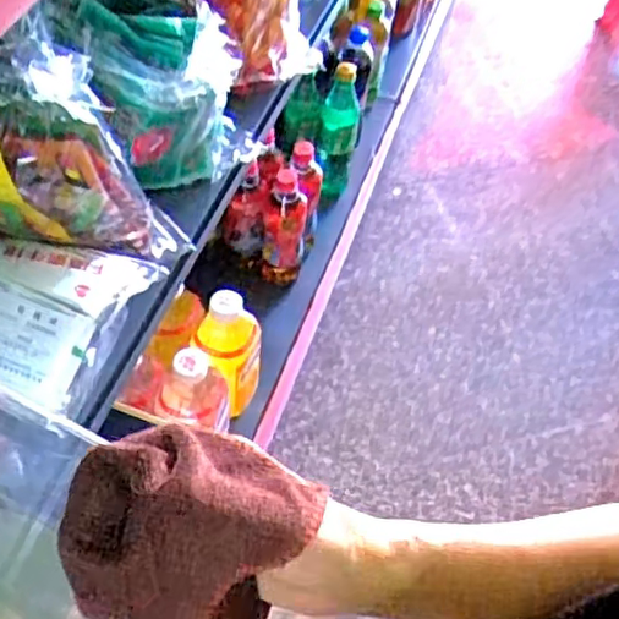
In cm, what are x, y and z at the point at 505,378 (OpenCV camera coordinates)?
(35.1, 12.5, 141.3)

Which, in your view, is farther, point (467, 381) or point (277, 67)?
point (467, 381)

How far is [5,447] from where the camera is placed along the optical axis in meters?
0.591

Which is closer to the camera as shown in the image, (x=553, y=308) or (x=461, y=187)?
(x=553, y=308)

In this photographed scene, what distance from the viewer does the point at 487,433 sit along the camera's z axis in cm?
133.4

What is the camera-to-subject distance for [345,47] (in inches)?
52.68

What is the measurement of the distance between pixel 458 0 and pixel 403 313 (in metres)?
1.200

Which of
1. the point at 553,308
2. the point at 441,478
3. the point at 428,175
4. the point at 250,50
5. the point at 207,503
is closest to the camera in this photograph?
the point at 207,503

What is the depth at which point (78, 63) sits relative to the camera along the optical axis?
0.568 m

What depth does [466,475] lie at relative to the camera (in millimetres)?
1248

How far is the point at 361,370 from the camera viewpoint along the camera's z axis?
136.1 cm

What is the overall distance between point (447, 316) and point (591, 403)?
295 mm

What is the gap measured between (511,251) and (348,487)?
26.60 inches

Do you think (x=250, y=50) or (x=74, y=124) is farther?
(x=250, y=50)

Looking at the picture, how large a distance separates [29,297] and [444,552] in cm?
39.9

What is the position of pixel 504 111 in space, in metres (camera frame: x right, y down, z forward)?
(0.463, -0.469, 1.905)

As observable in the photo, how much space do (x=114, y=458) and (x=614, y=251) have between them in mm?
1557

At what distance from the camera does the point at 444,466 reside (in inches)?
49.74

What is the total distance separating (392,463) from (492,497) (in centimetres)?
16.2

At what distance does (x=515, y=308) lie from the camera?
1520 mm

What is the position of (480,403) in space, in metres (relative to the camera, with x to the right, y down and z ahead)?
(0.297, 0.164, 1.373)

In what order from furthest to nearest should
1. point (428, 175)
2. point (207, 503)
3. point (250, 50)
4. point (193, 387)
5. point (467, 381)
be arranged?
point (428, 175), point (467, 381), point (193, 387), point (250, 50), point (207, 503)

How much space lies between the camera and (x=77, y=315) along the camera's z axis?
0.615 metres
